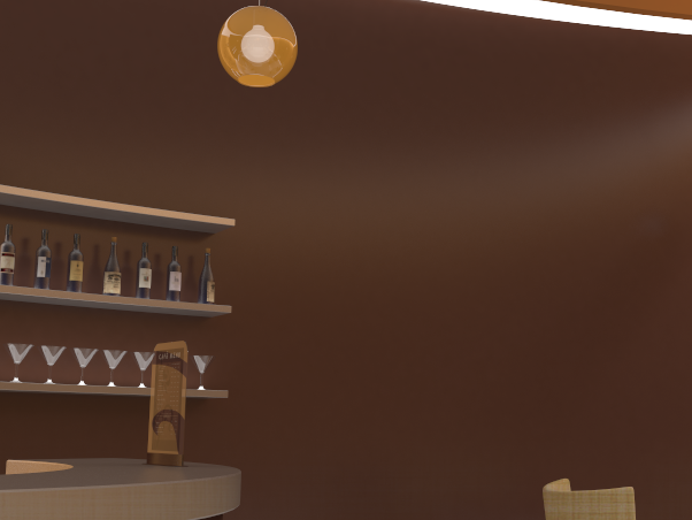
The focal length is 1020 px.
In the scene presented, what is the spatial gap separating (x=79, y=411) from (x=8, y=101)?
1.51m

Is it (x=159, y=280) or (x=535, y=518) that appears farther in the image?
(x=535, y=518)

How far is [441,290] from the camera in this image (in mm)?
5920

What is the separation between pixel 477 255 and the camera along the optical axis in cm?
602

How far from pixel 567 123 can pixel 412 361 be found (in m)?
1.82

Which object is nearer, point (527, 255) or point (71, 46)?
point (71, 46)

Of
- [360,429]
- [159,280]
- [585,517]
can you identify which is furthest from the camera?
[360,429]

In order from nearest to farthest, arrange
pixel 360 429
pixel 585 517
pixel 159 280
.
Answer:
1. pixel 585 517
2. pixel 159 280
3. pixel 360 429

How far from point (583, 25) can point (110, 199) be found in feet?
10.5

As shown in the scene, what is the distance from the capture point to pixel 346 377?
5.64 meters

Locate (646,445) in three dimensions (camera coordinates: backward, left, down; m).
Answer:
(-6.08, -1.81, 1.12)

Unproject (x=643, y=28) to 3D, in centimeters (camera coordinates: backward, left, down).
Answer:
(-669, -197, -153)

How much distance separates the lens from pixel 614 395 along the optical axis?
609 cm

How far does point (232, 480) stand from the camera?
113 inches

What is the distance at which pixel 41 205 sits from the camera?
4823 millimetres

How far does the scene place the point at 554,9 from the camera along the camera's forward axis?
6.44 meters

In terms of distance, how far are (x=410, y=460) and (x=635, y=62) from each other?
2915mm

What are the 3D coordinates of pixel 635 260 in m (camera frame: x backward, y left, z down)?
(-6.26, -1.79, 0.00)

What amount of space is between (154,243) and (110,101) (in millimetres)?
750

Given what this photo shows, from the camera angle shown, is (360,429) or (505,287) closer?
(360,429)

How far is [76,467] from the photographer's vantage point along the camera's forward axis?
3154 mm

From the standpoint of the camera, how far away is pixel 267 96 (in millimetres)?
5681

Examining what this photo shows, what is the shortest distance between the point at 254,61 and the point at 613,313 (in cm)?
333
